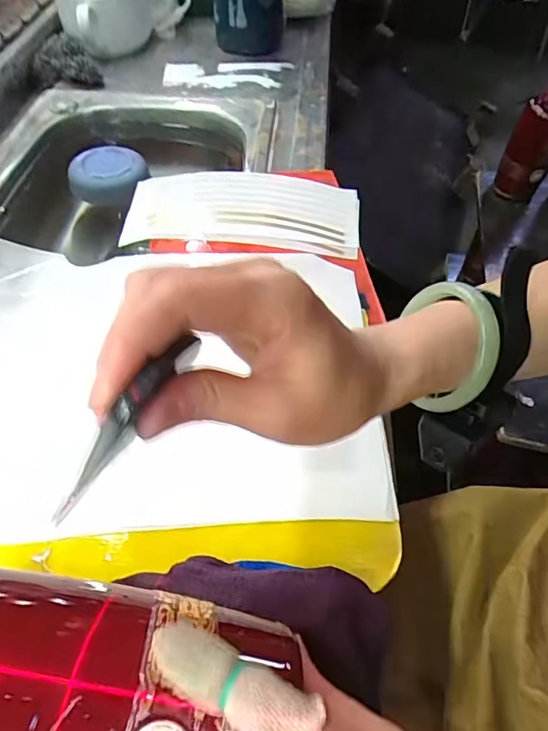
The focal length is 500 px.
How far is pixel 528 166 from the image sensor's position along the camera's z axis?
913 mm

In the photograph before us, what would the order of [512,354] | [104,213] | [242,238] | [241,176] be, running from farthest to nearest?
[104,213] → [241,176] → [242,238] → [512,354]

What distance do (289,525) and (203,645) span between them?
0.480 ft

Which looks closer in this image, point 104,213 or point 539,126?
point 104,213

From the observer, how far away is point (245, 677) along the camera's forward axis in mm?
184

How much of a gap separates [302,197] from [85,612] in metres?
0.47

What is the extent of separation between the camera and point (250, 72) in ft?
2.60

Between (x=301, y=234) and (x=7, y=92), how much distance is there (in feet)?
1.69

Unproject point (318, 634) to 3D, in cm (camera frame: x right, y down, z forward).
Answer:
(2.4, 14.4, 26.8)

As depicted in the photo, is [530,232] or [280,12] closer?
[280,12]

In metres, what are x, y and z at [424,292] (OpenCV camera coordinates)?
(0.092, -0.045, 0.308)

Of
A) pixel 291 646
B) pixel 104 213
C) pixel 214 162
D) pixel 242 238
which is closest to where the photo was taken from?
pixel 291 646

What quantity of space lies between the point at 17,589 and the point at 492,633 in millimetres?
317

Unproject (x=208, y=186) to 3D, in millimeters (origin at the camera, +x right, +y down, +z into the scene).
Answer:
(-75, -206, 574)

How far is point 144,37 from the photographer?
830 mm

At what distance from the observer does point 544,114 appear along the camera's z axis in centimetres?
87.8

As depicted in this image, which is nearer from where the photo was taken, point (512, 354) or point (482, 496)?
point (512, 354)

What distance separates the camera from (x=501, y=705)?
0.34m

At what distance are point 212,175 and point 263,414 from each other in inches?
18.40

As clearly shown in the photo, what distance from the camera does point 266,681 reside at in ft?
0.61

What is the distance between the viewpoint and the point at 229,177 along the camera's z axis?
58.6 cm

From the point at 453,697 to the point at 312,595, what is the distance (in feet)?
0.53

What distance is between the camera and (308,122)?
69.5 cm
